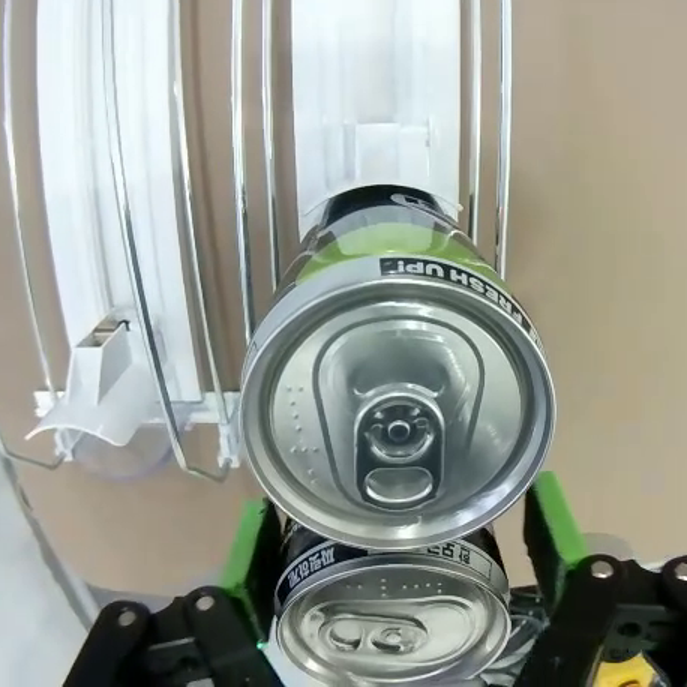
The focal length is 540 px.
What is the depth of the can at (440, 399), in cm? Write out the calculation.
True size ≈ 5.4 cm
Opposite edges: (271, 308), (544, 456)
Size in the image = √((544 - 271)² + (456 - 308)²) = 311 px
Distance from the camera = focal length · true size / size in the image = 540 · 5.4 / 311 = 9.4 cm
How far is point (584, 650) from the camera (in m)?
0.081
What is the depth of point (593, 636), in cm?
8.4
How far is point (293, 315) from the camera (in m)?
0.085
